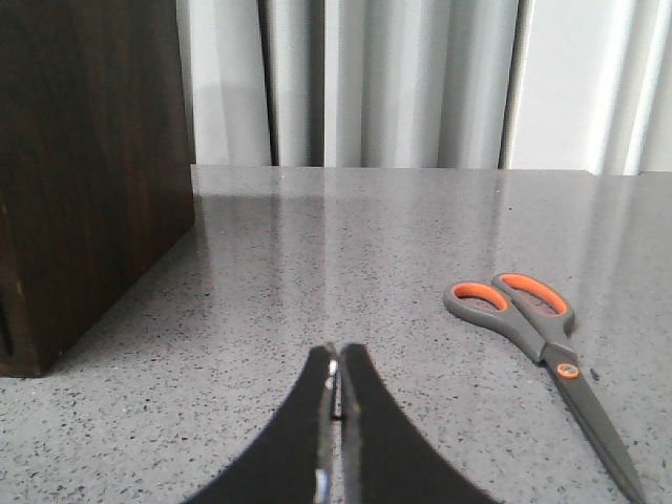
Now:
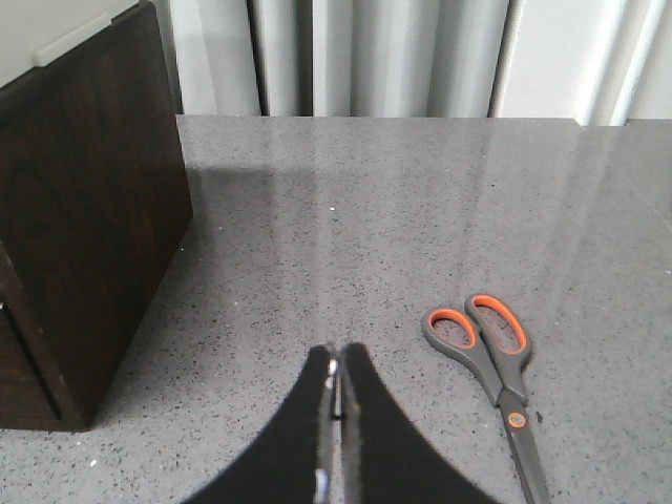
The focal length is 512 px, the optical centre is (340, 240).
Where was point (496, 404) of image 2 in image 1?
[539, 360]
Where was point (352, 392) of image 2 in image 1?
on the gripper
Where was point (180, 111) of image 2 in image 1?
[192, 162]
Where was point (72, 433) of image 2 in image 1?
[23, 378]
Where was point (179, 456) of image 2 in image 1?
[148, 401]
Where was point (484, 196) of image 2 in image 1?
[502, 215]
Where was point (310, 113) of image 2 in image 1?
[320, 164]
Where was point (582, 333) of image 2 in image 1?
[631, 309]
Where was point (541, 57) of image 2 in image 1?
[547, 107]
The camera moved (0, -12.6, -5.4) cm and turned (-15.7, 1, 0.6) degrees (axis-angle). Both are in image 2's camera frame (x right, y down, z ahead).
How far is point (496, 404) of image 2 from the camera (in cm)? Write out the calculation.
In image 1: (539, 360)
Lens distortion: small
Corrected for the turn = (539, 360) rotated by (15.7, -1, -0.6) degrees = (524, 215)
Parallax in y = 215 - 404 = -189 px
Pixels from centre = 215 - 240 = -25 px
Depth = (focal length × move down - pixels from centre × move ahead) / parallax = (512 × (-12.6) - (-25) × (-5.4)) / (-189) = (-6451.2 - 135) / (-189) = -6586.2 / (-189) = 34.8 cm
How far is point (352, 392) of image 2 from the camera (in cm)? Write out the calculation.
In image 1: it moves with the camera, so can't triangulate
Depth by eye ≈ 9.1 cm
